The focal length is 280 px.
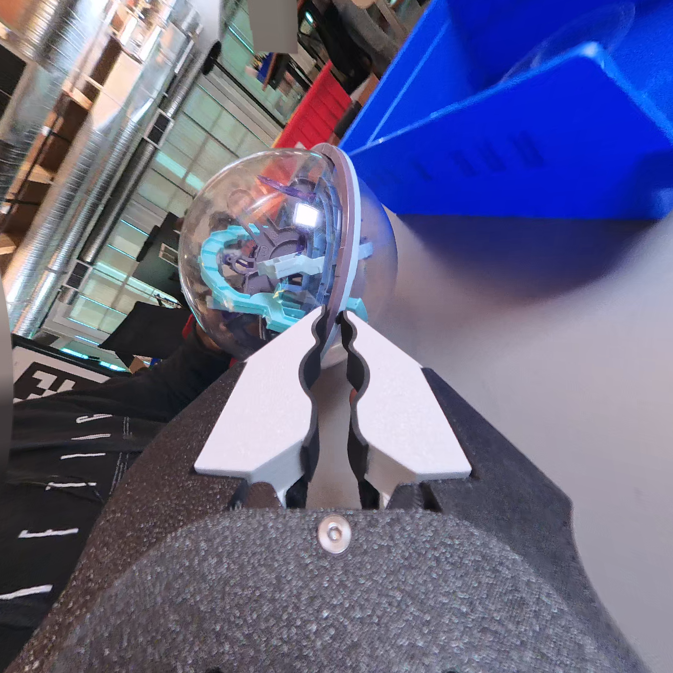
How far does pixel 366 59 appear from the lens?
10.268 feet

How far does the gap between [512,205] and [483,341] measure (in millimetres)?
99

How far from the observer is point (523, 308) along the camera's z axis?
0.174m

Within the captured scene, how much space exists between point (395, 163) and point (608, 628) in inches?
10.32

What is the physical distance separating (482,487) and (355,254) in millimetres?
104

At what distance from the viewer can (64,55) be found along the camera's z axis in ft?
8.230

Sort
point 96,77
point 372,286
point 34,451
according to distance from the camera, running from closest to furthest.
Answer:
point 372,286, point 34,451, point 96,77

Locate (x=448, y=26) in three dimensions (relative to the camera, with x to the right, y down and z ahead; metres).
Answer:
(0.121, -0.335, 0.306)

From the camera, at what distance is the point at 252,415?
7.7cm

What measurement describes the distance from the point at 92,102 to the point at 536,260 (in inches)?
252.66

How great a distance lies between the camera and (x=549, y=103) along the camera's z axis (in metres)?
0.112

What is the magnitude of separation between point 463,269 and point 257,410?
0.208 meters

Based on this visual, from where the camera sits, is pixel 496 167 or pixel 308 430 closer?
pixel 308 430

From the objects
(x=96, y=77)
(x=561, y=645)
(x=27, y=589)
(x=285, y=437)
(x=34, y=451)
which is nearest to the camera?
(x=561, y=645)

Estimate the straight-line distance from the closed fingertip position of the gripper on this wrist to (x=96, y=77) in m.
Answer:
6.386

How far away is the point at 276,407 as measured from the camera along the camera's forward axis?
0.079 metres

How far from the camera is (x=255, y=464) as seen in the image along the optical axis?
0.064 m

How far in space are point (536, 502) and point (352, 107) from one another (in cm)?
80.7

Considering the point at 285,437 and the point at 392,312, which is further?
the point at 392,312

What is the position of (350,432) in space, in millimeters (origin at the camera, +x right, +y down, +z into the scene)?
(4, 26, 78)

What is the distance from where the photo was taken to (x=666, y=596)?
0.092 meters

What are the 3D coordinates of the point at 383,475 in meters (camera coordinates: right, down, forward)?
(0.012, 0.035, 0.071)

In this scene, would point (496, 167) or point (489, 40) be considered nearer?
point (496, 167)

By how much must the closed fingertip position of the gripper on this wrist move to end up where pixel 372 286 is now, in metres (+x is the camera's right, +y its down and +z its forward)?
(0.021, -0.014, 0.011)

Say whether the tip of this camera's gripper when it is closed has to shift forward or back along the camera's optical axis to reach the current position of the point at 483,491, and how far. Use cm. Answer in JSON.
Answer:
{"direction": "back", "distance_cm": 9.3}

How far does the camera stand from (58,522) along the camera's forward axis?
0.778ft

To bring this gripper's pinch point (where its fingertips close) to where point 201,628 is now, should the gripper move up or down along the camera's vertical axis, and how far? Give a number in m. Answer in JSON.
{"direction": "down", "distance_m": 0.055}
